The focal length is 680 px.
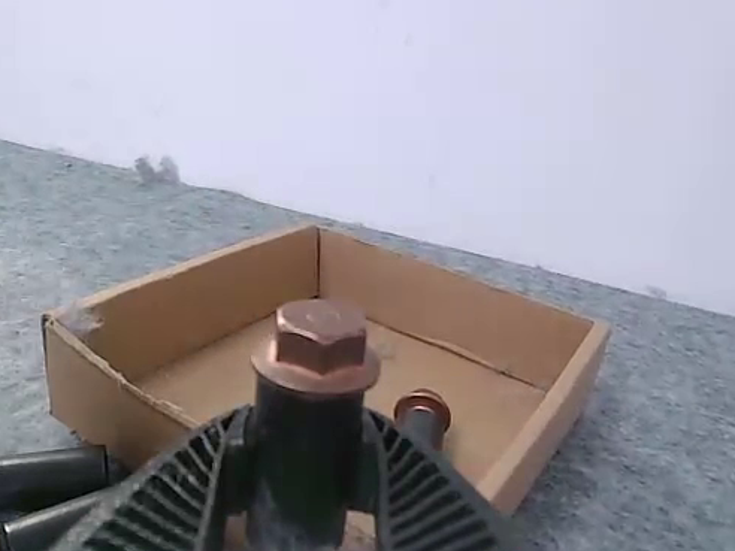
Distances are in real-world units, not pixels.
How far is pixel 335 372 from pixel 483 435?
0.606ft

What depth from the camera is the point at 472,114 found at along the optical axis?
0.447m

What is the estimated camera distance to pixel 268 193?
1.730 feet

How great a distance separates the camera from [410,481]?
10.1 cm

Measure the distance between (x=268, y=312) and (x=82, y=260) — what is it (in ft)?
0.438

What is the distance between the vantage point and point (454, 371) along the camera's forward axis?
0.320 meters

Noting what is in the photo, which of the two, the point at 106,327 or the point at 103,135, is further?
the point at 103,135

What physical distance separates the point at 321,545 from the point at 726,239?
0.377 metres

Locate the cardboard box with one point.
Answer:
(108, 396)

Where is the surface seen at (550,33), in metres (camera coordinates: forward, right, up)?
(0.408, 0.107, 0.142)

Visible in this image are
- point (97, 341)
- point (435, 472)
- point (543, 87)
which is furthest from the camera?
point (543, 87)

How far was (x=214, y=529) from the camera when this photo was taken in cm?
9.6

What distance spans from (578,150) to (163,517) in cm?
39.1

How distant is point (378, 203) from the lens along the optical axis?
0.497 metres

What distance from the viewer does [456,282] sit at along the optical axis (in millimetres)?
320

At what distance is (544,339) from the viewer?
0.993ft

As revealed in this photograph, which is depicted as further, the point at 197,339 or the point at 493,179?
the point at 493,179

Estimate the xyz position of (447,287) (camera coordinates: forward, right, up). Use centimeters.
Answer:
(32.3, 3.8, -0.6)
